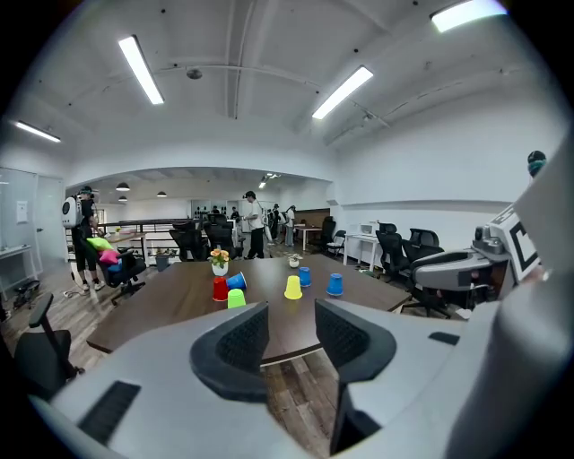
What's the distance to point 383,216 from the camera position? A rough figure will do. 2.4 m
Is point 170,259 less than 1 m from the camera? Yes or no? No
How far is point 312,206 away from point 383,216? A rough figure will do. 2.7 m
how far away is point 405,311 from the camera in this shot
A rough figure will do. 1.2 m
